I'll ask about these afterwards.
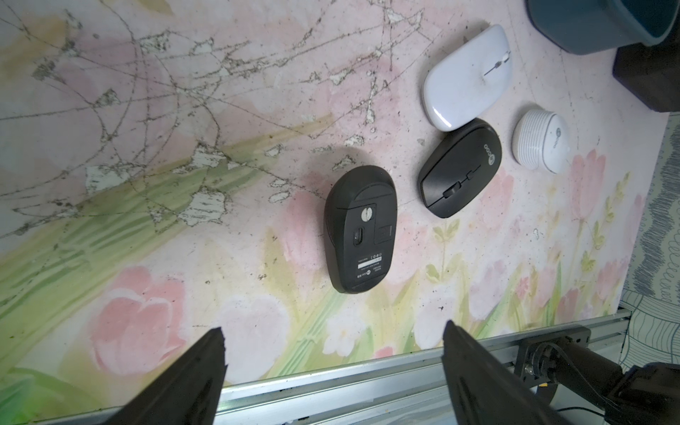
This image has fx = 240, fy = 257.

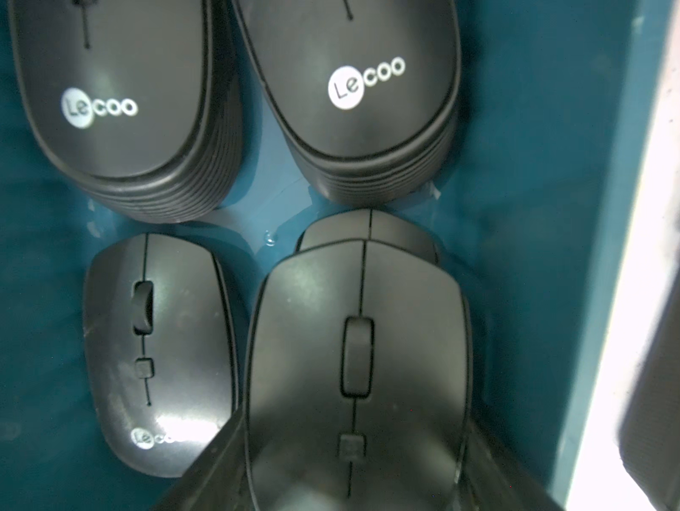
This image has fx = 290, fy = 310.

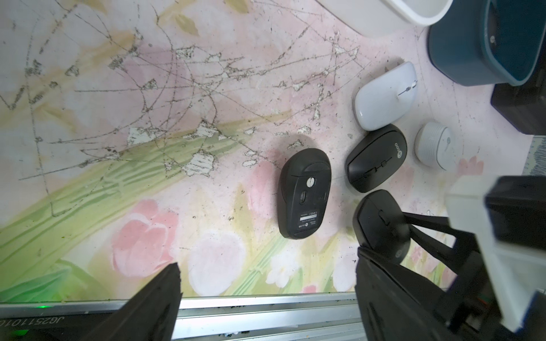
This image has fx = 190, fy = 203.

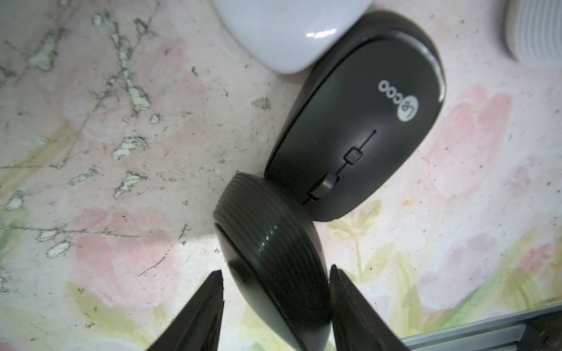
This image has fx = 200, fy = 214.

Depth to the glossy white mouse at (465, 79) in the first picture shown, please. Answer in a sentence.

The camera is 20.0 cm from the glossy white mouse at (465, 79) in the first picture shown.

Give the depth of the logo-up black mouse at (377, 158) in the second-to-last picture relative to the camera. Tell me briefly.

About 23.3 cm from the camera.

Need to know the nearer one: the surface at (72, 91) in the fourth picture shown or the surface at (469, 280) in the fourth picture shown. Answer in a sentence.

The surface at (72, 91) in the fourth picture shown is closer to the camera.

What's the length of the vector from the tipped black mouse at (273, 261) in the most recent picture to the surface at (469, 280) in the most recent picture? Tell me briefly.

~19.7 cm

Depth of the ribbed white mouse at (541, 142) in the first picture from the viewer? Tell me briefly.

25.0 cm or so.

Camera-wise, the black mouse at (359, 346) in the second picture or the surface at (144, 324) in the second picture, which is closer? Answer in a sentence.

The black mouse at (359, 346) in the second picture is nearer.

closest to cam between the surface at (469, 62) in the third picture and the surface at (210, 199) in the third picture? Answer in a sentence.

The nearer one is the surface at (210, 199) in the third picture.

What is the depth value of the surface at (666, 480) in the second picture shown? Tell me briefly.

Roughly 11.1 cm.

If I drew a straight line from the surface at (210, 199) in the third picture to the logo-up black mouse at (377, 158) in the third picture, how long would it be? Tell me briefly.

Estimated: 19.8 cm.

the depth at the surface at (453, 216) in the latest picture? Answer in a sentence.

The surface at (453, 216) in the latest picture sits about 14.2 cm away.

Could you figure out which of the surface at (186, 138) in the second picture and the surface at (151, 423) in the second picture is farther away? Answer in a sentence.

The surface at (151, 423) in the second picture, it's more distant.

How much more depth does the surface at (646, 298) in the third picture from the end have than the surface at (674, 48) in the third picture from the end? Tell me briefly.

Close to 2.4 cm.

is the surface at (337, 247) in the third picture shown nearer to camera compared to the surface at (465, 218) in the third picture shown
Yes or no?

no

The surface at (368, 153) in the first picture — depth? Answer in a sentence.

The depth is 20.0 cm.

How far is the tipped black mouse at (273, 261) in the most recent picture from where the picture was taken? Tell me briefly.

About 7.2 cm.

